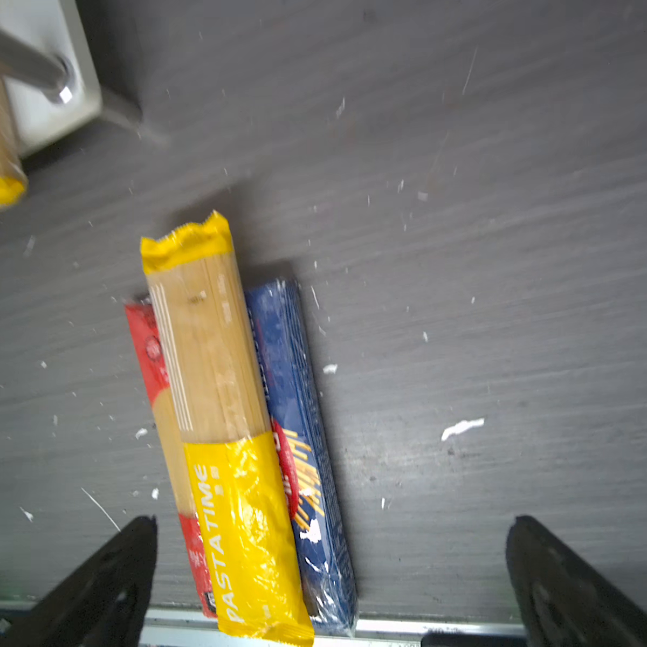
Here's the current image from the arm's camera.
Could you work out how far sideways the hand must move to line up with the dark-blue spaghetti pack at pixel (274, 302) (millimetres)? Should be 56 mm to the left.
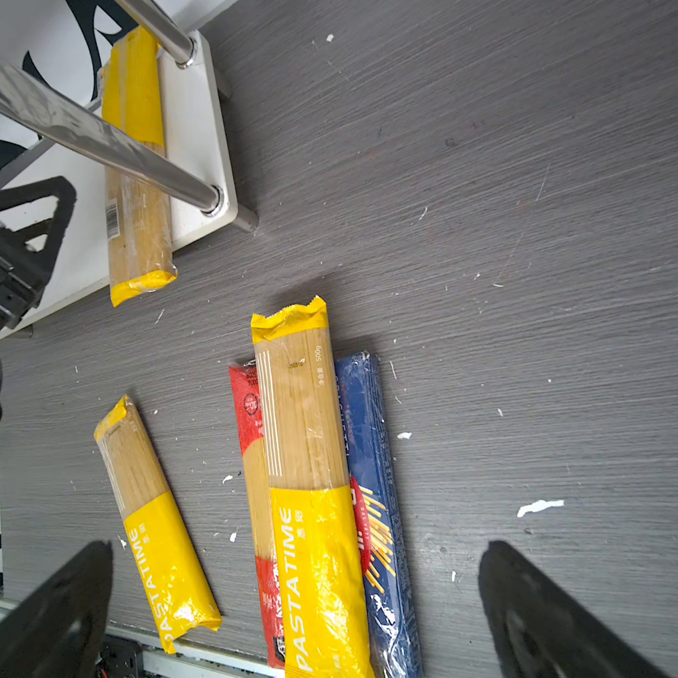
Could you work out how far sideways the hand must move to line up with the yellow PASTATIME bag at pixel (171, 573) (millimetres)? Should be 164 mm to the left.
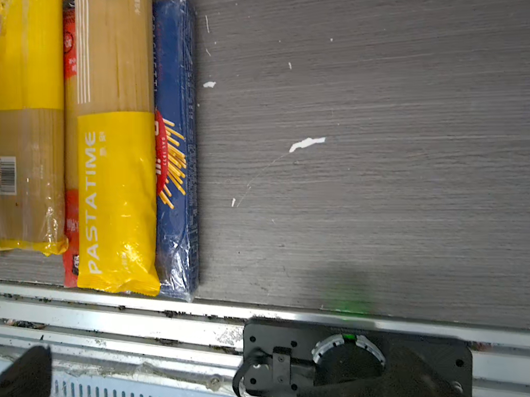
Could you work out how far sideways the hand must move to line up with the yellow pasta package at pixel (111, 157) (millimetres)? Should be 108 mm to the left.
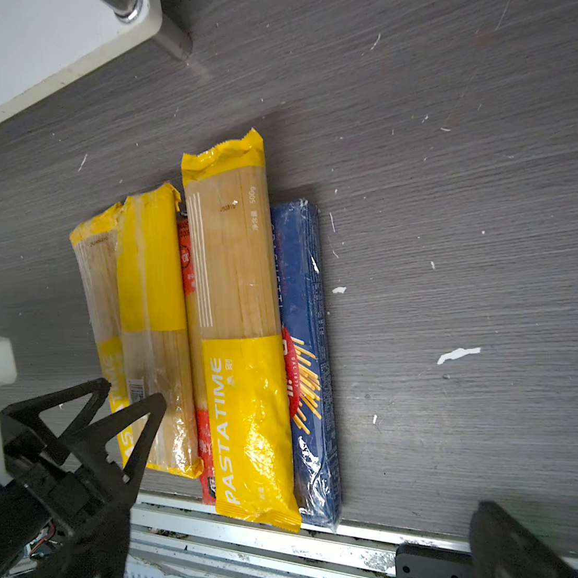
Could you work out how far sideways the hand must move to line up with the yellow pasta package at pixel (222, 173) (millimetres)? Should be 75 mm to the left.
